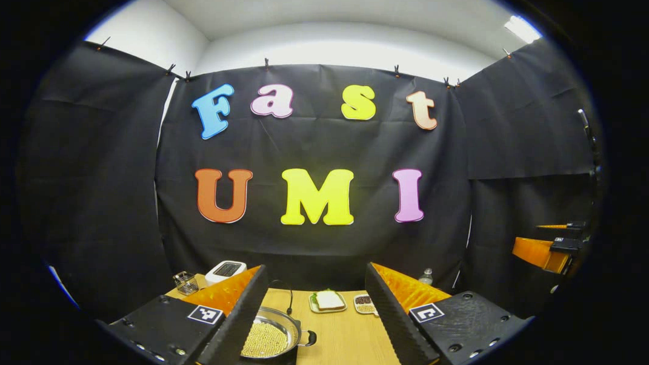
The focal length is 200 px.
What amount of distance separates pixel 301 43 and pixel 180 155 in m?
1.265

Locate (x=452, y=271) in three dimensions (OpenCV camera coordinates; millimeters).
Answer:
(804, 626, 891)

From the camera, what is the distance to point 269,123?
926mm

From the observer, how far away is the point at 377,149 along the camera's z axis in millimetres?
956

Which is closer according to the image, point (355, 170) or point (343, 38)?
point (355, 170)

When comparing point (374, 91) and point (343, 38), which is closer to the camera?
point (374, 91)

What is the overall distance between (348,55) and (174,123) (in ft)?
4.117

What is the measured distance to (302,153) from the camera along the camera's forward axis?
36.92 inches

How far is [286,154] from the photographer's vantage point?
36.68 inches

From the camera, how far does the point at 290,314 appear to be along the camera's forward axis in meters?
0.603

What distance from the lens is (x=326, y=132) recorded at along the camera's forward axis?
94.6 centimetres

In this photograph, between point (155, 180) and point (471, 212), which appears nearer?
point (155, 180)

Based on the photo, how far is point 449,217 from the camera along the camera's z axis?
931 mm

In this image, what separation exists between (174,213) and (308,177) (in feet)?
2.568

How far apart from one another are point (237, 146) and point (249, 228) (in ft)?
1.562

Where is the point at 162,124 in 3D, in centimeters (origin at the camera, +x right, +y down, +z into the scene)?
(-95.9, -39.6, 79.4)

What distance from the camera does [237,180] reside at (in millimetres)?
895
